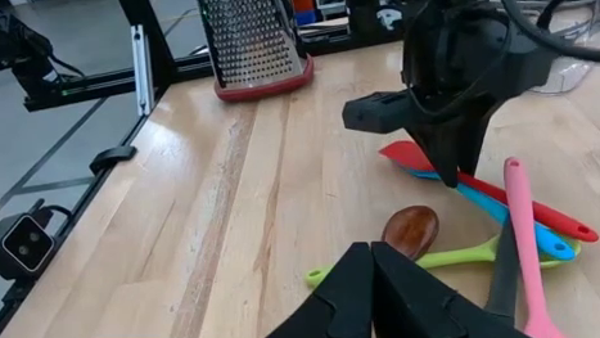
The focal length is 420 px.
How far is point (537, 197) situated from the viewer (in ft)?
1.124

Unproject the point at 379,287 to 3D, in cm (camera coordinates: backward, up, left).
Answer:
(-8.4, -2.4, -1.7)

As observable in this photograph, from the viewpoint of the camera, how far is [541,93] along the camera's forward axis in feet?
1.549

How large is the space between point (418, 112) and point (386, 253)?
8.56 inches

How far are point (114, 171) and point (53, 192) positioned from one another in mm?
2209

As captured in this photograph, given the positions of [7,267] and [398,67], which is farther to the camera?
[398,67]

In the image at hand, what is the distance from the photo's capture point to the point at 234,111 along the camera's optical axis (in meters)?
0.629

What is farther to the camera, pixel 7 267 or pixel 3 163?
pixel 3 163

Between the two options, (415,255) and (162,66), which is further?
(162,66)

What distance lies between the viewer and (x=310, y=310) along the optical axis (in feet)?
0.221

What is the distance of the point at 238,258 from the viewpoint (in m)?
0.372

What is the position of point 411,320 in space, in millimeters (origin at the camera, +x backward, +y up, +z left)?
(-66, -25, -18)

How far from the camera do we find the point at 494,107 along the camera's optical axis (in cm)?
32.2

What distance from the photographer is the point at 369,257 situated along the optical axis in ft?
0.301

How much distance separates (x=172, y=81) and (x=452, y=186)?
58.7 centimetres

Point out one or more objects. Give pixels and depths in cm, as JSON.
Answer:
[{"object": "grater", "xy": [246, 23], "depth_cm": 59.8}]

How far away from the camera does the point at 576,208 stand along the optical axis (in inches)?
12.67

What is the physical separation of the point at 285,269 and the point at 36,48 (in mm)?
694
